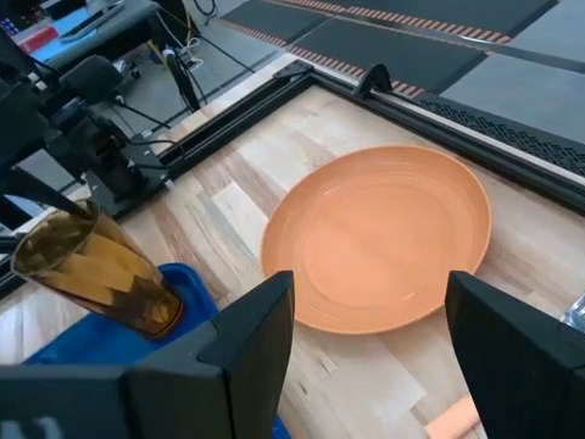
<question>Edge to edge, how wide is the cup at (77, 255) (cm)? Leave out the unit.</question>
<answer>8</answer>
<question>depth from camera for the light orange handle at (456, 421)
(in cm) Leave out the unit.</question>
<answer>31</answer>
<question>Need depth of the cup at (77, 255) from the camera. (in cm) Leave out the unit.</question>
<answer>34</answer>
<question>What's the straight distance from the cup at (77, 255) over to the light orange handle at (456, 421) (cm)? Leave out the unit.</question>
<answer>34</answer>
